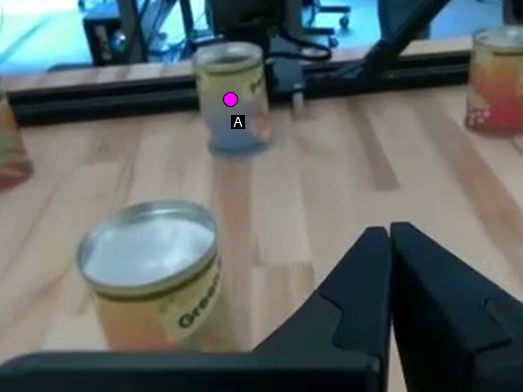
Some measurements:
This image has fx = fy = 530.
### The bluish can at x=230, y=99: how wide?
2.5 inches

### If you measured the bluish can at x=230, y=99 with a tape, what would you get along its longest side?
4.2 inches

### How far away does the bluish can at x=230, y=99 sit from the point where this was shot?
19.6 inches

